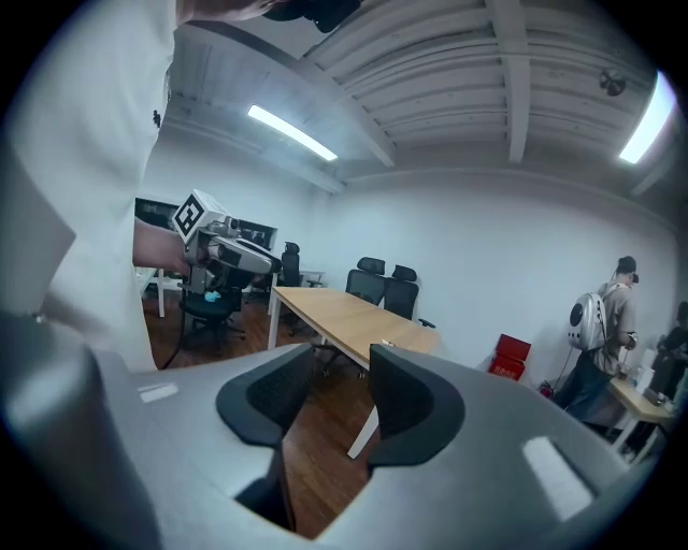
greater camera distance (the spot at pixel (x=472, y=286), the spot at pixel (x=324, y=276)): the spot at pixel (x=324, y=276)
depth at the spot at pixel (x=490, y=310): 4 feet
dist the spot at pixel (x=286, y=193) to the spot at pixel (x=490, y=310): 10 feet
